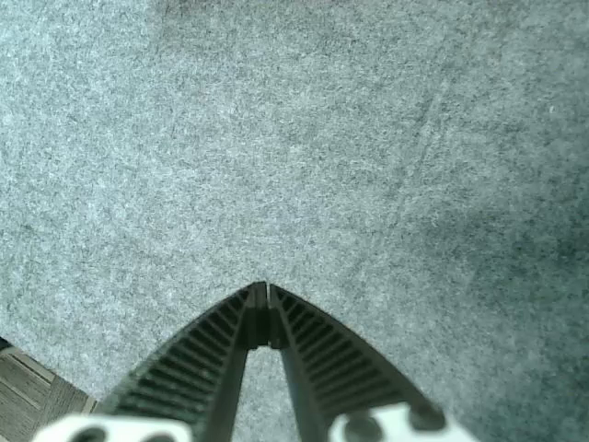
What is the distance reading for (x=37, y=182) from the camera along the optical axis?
28.9 cm

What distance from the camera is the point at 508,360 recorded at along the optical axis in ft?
0.667

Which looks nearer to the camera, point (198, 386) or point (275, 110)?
point (198, 386)

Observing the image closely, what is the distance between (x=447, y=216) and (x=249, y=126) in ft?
0.404

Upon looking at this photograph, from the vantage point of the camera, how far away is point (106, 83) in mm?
278

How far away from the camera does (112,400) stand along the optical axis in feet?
0.273

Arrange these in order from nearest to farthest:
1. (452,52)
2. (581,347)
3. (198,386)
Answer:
1. (198,386)
2. (581,347)
3. (452,52)

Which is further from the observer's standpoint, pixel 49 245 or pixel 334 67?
pixel 49 245

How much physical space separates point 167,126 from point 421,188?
159 mm

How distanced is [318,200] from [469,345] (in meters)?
0.107

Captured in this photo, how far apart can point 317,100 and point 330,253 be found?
87 millimetres

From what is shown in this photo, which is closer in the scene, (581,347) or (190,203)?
(581,347)

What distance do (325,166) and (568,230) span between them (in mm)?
124

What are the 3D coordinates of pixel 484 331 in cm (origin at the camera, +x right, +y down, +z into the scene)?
(9.5, 5.4, 20.7)

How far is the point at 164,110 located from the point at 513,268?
220mm

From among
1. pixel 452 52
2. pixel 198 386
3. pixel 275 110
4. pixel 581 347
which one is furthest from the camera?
pixel 275 110

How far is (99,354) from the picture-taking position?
10.55 inches

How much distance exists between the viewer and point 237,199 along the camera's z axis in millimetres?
248

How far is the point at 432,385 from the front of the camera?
0.211 meters

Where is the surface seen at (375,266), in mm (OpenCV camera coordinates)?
(44, 24, 224)

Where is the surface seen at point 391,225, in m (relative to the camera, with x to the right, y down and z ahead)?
(0.053, 0.002, 0.222)

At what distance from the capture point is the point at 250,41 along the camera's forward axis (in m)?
0.250

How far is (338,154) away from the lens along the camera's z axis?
232 mm
